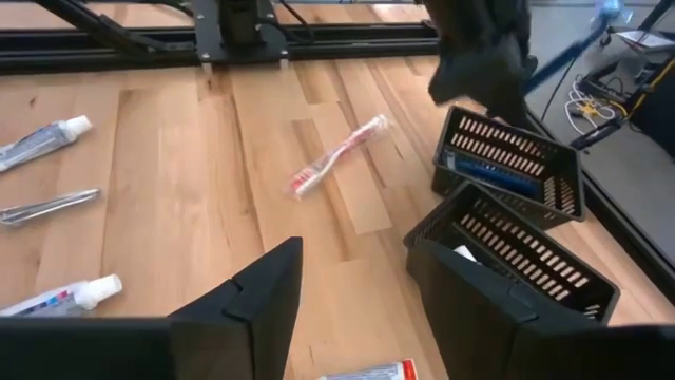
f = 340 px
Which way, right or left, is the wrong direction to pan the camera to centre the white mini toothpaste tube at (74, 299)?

Right

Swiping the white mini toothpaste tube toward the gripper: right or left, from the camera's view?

Right

